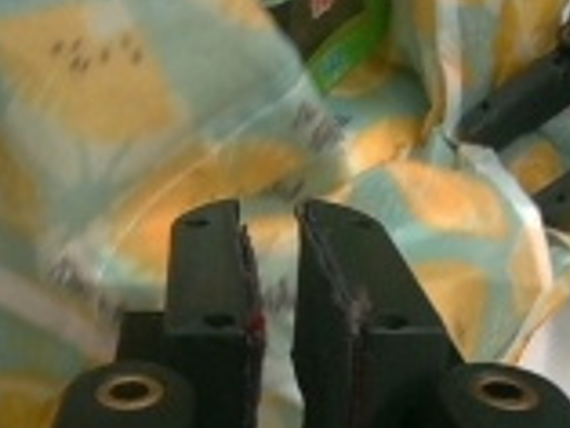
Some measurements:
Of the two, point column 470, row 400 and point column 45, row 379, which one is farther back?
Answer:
point column 45, row 379
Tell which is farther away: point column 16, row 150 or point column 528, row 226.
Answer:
point column 528, row 226
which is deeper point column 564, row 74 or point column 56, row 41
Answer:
point column 564, row 74
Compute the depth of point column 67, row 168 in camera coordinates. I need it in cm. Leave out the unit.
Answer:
13
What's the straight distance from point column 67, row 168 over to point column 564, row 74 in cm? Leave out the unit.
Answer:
20
